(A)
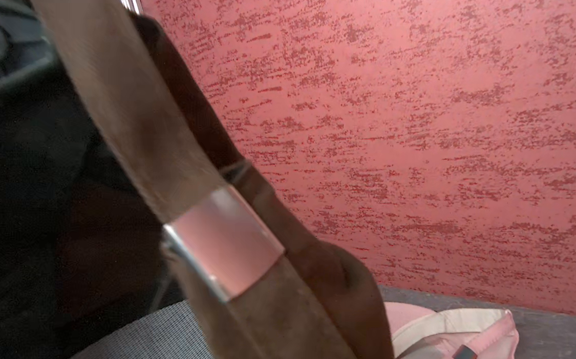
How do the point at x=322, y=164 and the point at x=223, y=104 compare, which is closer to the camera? the point at x=322, y=164
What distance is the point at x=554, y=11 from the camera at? 0.397 meters
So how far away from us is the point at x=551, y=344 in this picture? 0.421 meters
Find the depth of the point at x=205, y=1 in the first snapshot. 0.756 meters
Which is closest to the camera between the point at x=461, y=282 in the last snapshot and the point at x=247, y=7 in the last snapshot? the point at x=461, y=282 in the last snapshot
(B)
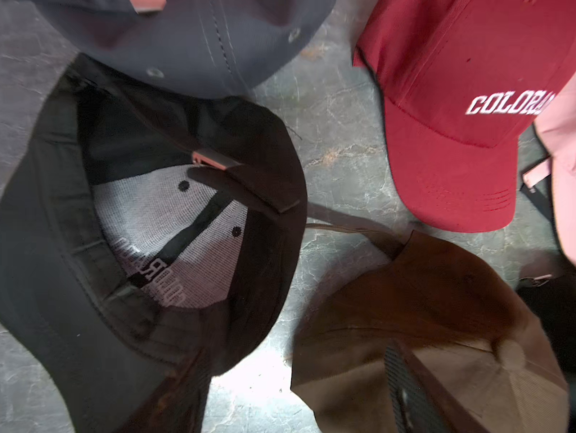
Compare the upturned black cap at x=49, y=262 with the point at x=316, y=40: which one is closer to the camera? the upturned black cap at x=49, y=262
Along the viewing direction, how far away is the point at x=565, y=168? 0.255 meters
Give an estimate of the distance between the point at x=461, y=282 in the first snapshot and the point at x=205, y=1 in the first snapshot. 0.707 meters
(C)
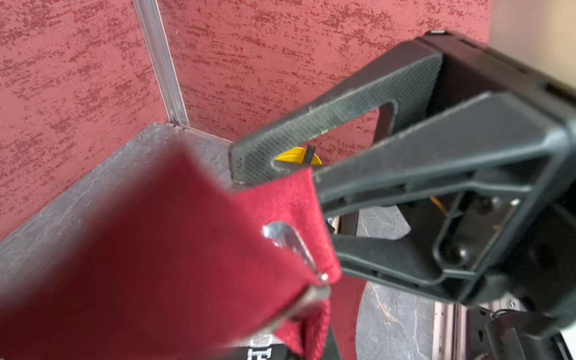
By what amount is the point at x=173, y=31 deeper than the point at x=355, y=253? 0.558 meters
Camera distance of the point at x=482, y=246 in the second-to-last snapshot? 0.256 meters
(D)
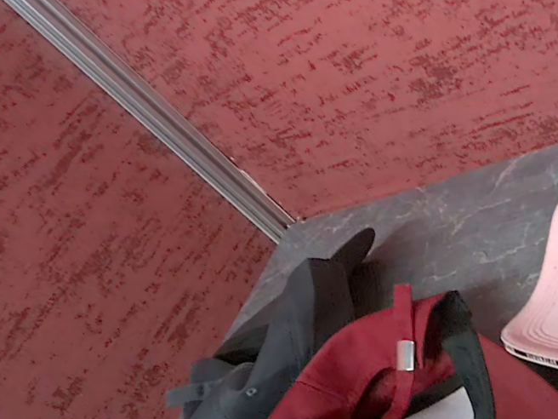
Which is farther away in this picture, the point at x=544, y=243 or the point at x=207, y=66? the point at x=207, y=66
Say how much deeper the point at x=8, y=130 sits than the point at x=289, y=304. 0.335 meters
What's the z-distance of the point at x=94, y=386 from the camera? 0.832 meters
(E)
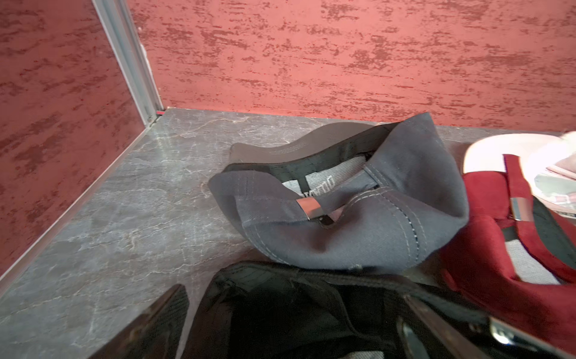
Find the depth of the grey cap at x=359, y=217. 0.118 meters
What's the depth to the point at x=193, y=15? 0.338 meters
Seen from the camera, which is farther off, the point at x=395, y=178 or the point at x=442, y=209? the point at x=395, y=178
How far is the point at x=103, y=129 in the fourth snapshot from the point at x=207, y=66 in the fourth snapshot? 0.181 meters
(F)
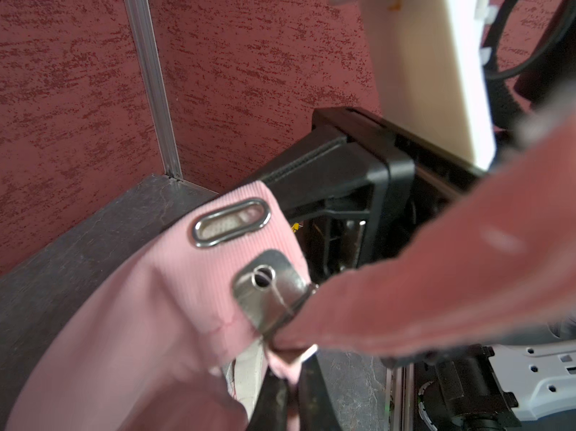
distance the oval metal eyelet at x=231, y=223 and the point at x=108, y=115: 0.632 meters
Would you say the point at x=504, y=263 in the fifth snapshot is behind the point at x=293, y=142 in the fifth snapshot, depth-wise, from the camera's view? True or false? false
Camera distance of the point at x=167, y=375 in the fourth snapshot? 0.881 meters
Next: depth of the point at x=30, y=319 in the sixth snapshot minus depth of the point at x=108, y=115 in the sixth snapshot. -0.135 meters
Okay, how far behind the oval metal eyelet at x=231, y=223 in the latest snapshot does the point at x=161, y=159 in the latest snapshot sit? 0.651 meters
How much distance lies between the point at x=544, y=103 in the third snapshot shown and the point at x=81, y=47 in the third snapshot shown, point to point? 0.681 meters
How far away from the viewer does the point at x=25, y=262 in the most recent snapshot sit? 0.478 meters
